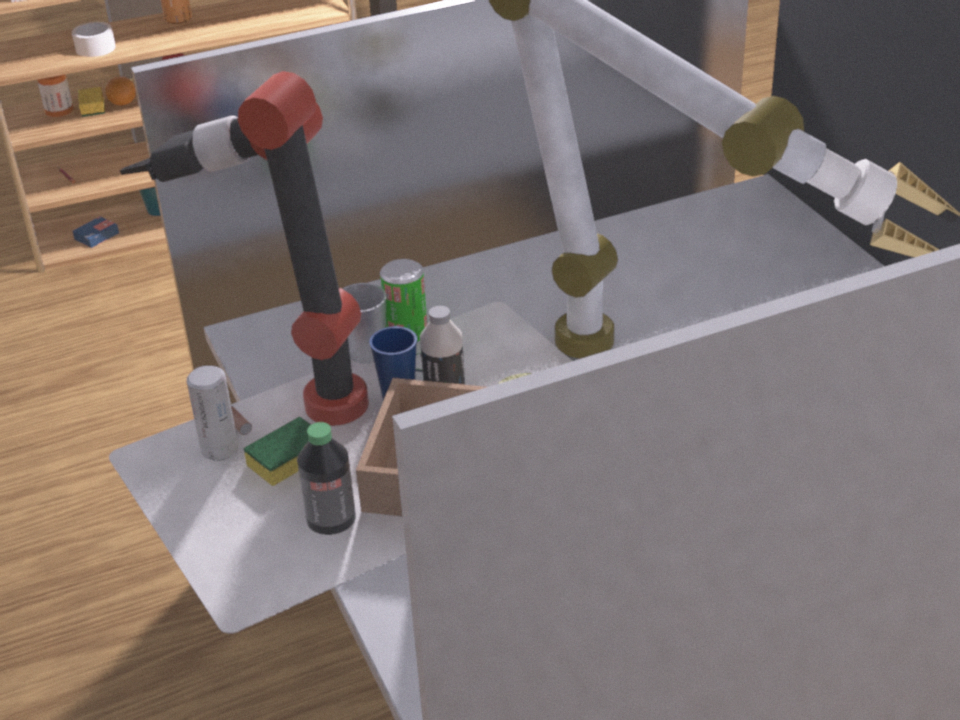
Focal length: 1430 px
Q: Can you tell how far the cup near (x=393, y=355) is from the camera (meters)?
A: 2.03
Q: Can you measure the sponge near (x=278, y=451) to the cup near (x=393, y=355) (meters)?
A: 0.21
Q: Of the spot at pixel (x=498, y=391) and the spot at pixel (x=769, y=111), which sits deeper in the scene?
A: spot at pixel (x=769, y=111)
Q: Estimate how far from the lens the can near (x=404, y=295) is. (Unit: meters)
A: 2.16
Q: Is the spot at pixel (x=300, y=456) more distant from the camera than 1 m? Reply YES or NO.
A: YES
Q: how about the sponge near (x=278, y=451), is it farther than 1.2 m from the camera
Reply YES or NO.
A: YES
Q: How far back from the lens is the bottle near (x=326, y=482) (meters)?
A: 1.83
